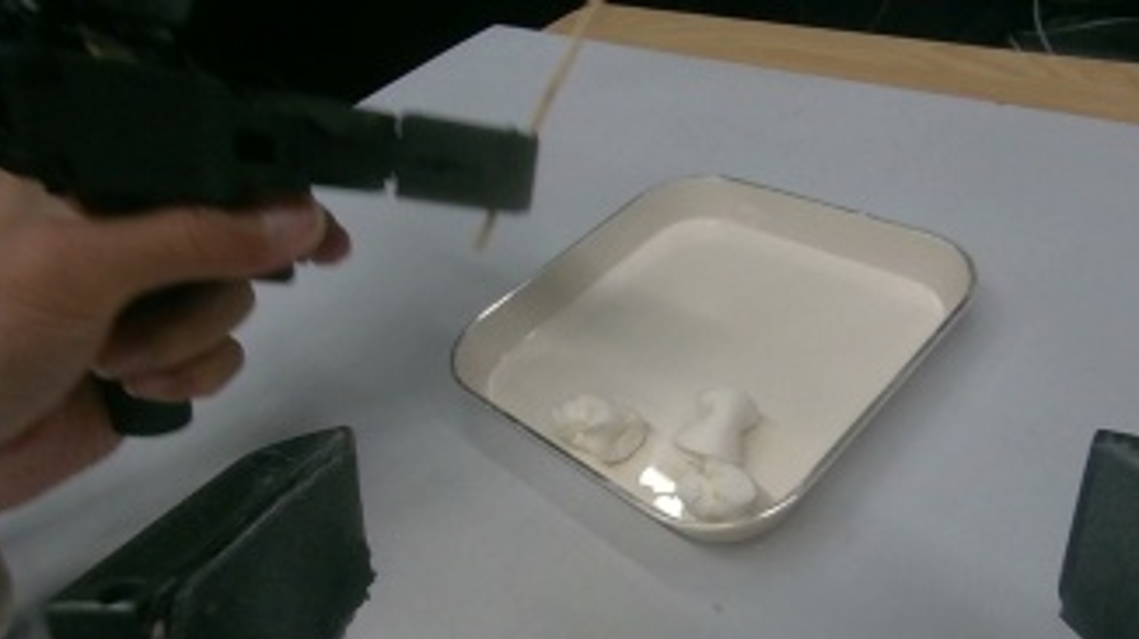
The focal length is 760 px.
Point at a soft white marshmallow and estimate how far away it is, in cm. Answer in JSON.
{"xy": [595, 424], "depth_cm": 24.6}
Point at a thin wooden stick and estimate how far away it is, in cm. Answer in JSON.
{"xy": [550, 96], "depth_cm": 46.8}
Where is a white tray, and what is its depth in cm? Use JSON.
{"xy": [742, 288], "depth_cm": 30.1}
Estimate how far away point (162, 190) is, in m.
0.184
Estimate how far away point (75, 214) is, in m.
0.190
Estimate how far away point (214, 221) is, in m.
0.192
